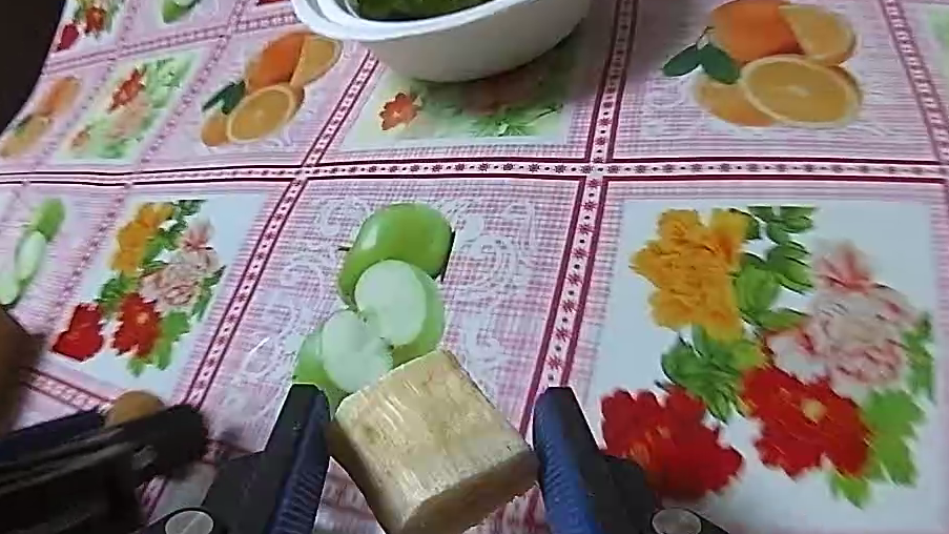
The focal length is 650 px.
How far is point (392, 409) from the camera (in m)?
0.114
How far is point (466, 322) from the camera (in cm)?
19.6
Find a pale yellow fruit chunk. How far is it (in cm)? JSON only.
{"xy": [433, 458], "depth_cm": 10.5}
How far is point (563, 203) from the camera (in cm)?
21.1
